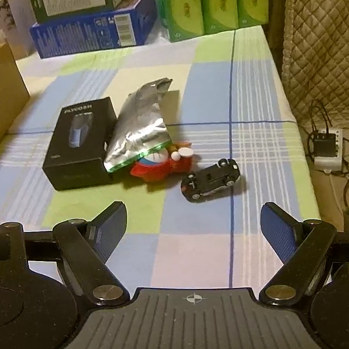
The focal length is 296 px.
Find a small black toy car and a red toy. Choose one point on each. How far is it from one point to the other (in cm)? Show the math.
Small black toy car: pixel (211, 180), depth ≈ 31.6 cm
Red toy: pixel (155, 166), depth ≈ 31.9 cm
Offset across the image ≈ 6.2 cm
Depth offset = 31.9 − 31.6 = 0.3 cm
Total distance = √(offset across the image² + depth offset²) = √(6.2² + 0.3²) = 6.2 cm
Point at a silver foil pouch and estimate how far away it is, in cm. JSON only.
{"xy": [141, 125], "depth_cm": 33.1}
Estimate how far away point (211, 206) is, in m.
0.314
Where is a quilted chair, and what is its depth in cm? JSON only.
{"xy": [344, 22], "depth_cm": 65.8}
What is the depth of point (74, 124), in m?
0.374
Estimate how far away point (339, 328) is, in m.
0.043
